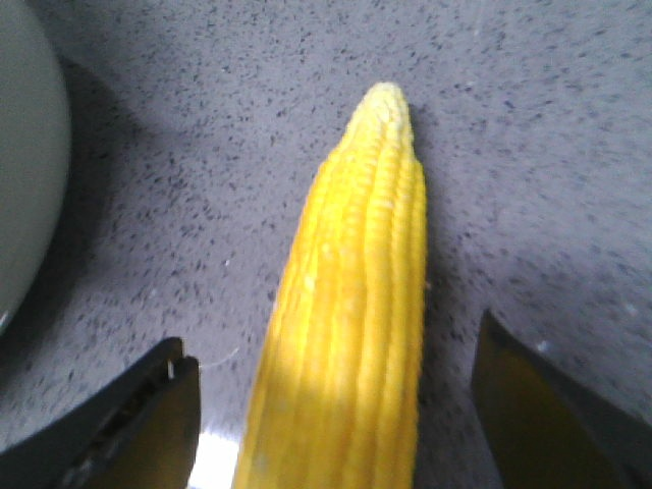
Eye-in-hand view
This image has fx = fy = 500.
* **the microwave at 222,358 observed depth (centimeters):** not in view
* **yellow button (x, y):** not in this picture
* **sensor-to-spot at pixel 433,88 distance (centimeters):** 21.6
